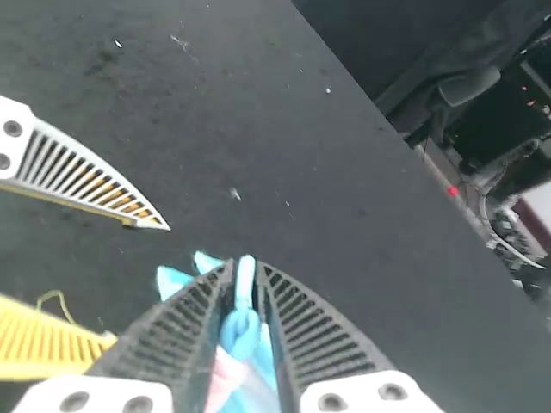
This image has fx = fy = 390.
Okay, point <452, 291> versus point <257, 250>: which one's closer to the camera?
Point <257, 250>.
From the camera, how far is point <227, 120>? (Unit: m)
About 0.402 meters.
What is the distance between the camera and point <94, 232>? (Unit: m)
About 0.314 meters.
